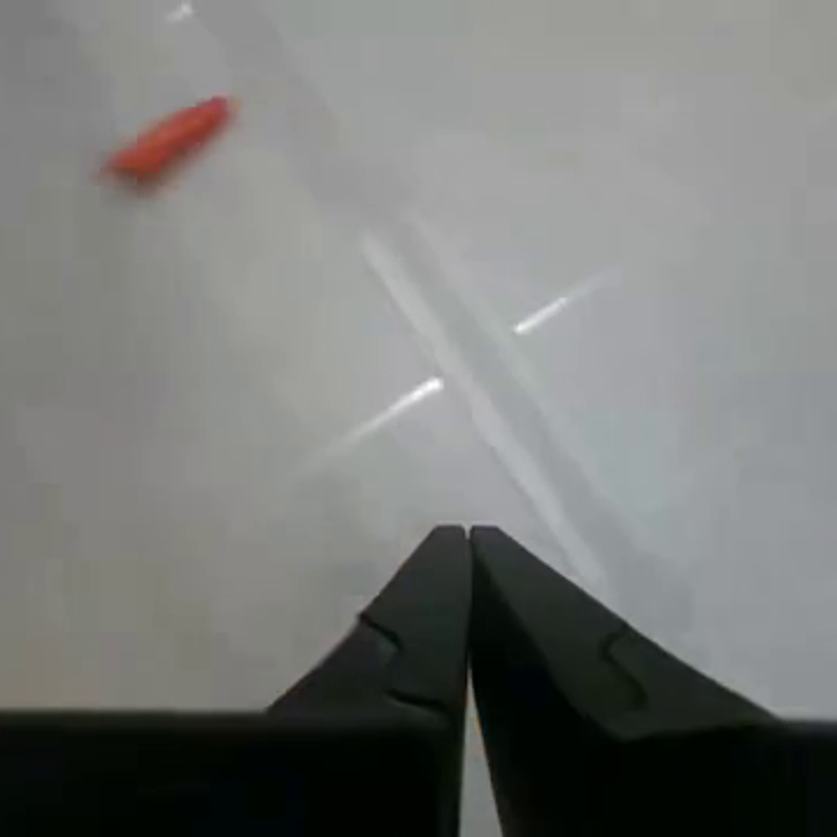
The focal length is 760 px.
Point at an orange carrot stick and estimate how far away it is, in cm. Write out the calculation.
Pixel: (173, 138)
Opposite edges: (119, 176), (227, 98)
Span in pixels = sqrt((227 - 119)^2 + (176 - 98)^2) = 133 px
Physical span ≈ 5.6 cm
Depth = focal length * physical span / span in pixels = 760 * 5.6 / 133 = 32.0 cm
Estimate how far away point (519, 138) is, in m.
0.310
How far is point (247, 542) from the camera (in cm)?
28.5
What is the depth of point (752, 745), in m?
0.038
